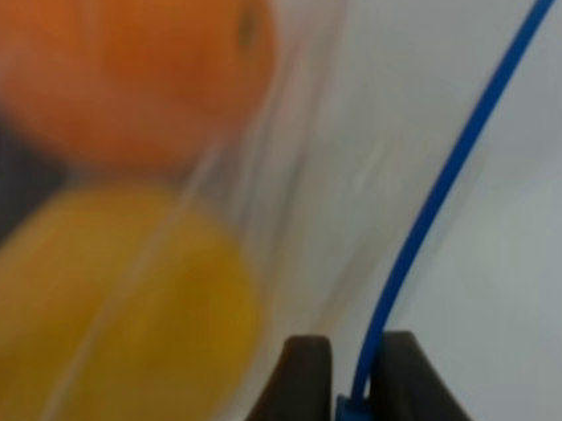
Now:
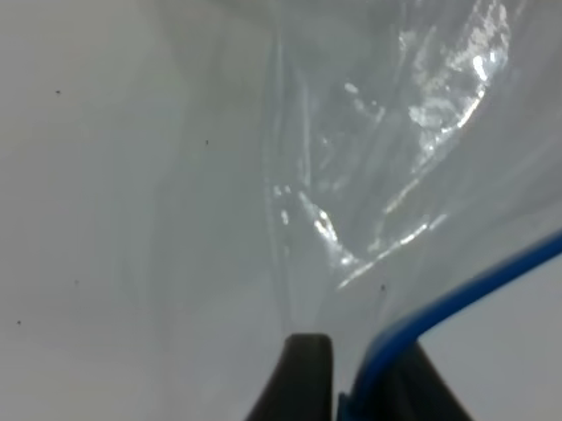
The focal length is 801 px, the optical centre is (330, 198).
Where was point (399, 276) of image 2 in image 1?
out of view
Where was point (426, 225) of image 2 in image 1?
out of view
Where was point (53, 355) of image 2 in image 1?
out of view
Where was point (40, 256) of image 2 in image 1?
out of view
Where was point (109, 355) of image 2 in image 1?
out of view
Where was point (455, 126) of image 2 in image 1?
out of view
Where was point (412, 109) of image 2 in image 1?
out of view
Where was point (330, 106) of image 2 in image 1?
out of view
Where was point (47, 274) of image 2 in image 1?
out of view
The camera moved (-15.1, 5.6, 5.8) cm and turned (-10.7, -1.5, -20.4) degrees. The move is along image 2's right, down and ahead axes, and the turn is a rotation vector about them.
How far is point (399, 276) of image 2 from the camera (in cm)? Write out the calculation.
Same point in image 1: out of view, so can't triangulate
Estimated depth ≈ 22.3 cm
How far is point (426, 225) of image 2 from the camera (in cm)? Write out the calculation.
Same point in image 1: out of view, so can't triangulate
Estimated depth ≈ 22.3 cm
